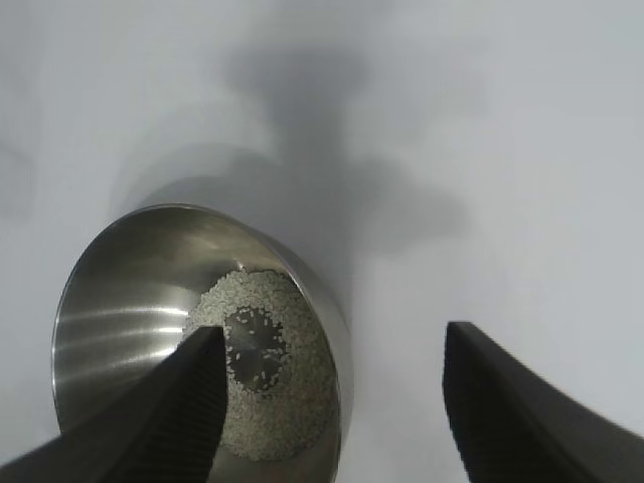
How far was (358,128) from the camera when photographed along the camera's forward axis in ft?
1.068

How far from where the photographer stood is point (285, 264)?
24.3cm

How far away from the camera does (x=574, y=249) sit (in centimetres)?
28.0

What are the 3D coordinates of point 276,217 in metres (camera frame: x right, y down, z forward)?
(-0.033, -0.008, 0.341)

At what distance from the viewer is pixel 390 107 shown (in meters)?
0.320

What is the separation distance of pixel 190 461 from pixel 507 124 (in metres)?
0.260

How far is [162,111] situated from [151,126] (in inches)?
0.55

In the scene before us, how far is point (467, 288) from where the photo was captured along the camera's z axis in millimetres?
298

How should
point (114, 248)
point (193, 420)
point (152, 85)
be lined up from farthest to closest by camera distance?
1. point (152, 85)
2. point (114, 248)
3. point (193, 420)

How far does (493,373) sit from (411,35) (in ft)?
0.882

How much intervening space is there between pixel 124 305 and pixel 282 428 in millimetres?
121

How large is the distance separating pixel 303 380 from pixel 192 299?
0.089 meters

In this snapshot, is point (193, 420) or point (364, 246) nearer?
point (193, 420)

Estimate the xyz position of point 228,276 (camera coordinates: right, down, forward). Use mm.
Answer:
(-63, 30, 338)

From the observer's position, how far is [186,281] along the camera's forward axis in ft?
1.092

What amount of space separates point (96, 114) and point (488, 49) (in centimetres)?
28.8

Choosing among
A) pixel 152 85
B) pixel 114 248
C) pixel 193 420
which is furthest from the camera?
pixel 152 85

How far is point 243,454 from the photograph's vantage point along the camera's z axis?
327mm

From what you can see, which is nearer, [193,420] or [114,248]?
[193,420]

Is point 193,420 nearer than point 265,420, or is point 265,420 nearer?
point 193,420

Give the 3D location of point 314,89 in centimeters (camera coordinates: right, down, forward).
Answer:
(-0.7, -9.2, 33.8)

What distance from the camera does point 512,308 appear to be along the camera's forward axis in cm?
28.9

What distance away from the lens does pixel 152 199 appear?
1.232 ft
